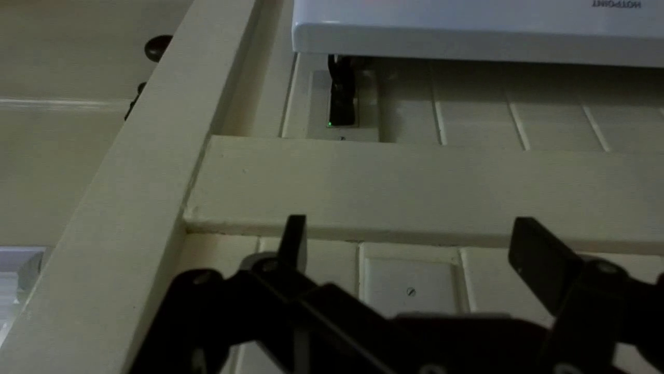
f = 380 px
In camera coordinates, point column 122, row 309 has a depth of 26.3 cm.
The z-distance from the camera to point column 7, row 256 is 39.7 cm.
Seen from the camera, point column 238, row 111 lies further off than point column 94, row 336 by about 17.0 cm.
